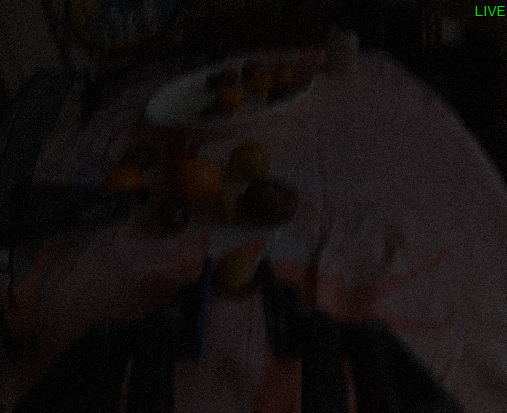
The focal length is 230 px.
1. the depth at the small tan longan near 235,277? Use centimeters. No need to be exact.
11 centimeters
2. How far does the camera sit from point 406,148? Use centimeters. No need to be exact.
21 centimeters
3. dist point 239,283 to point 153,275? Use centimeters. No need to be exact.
9 centimeters
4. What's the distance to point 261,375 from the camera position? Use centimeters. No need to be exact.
11 centimeters
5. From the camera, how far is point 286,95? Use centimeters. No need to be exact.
27 centimeters
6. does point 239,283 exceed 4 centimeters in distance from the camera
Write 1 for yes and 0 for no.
1
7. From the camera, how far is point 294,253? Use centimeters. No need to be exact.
16 centimeters
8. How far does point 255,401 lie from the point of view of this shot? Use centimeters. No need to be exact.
10 centimeters
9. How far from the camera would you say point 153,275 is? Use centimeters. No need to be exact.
16 centimeters
